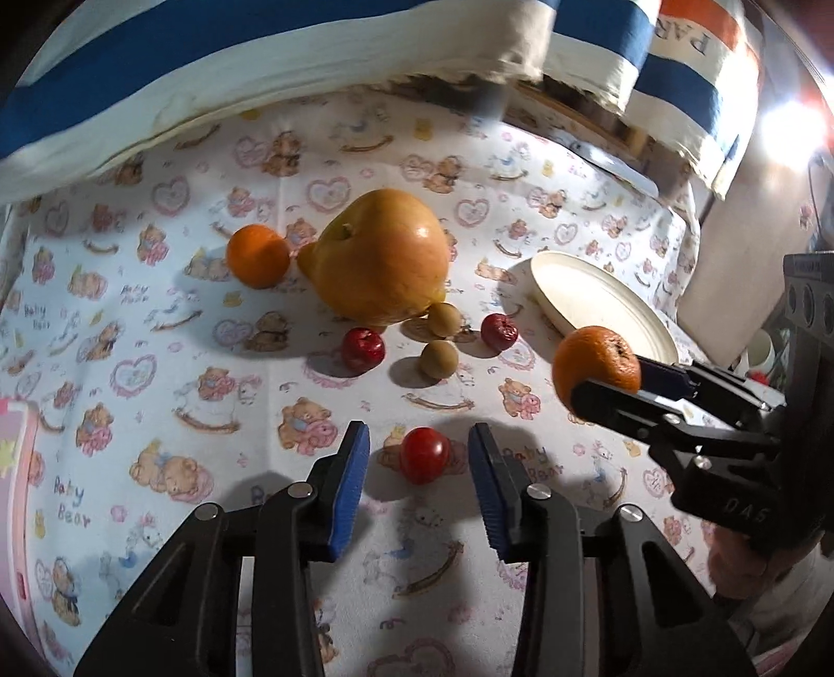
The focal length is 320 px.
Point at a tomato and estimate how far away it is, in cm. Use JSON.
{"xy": [424, 453], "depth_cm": 14.0}
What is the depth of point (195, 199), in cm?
18.7
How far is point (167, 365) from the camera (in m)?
0.152
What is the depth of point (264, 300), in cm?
21.1
